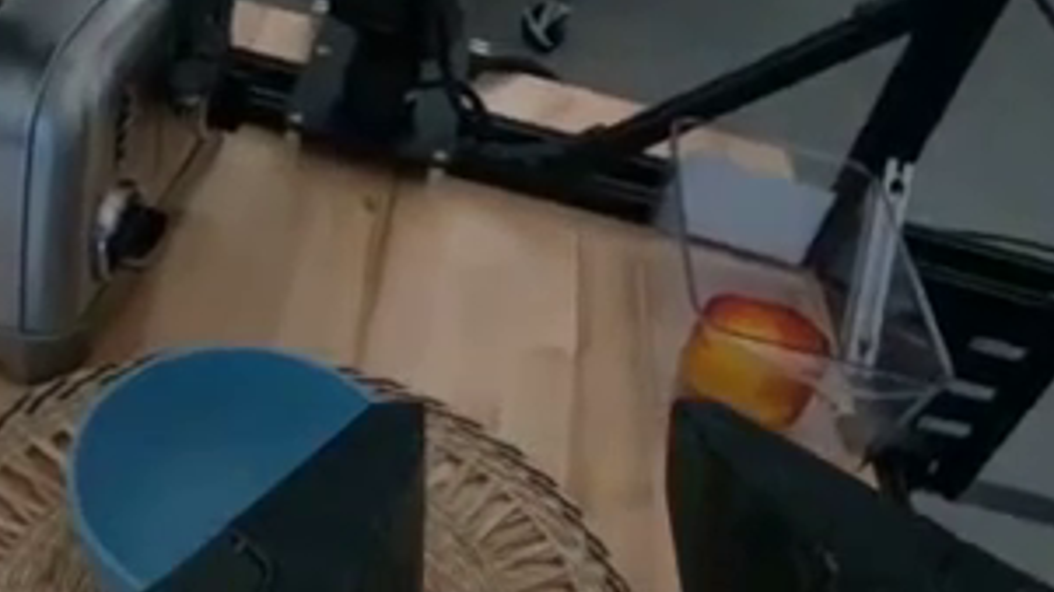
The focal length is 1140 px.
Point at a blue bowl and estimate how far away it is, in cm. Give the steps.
Pixel: (215, 418)
Edge pixels: (77, 532), (290, 355)
Size in the image = sqrt((290 - 77)^2 + (532 - 355)^2) = 277 px
Physical size ≈ 12.9 cm
Depth = focal length * physical size / size in the image = 1140 * 12.9 / 277 = 53.1 cm
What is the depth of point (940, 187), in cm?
296.2
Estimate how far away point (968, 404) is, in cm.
93.0
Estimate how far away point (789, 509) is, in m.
0.080
